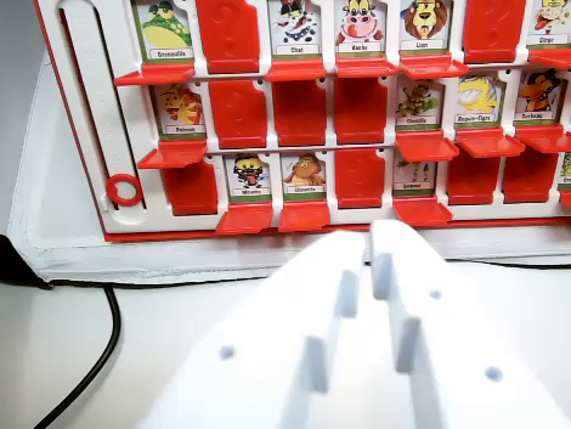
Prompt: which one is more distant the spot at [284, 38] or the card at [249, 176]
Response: card at [249, 176]

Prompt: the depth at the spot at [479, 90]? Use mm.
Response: 211

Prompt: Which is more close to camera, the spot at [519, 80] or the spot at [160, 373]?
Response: spot at [519, 80]

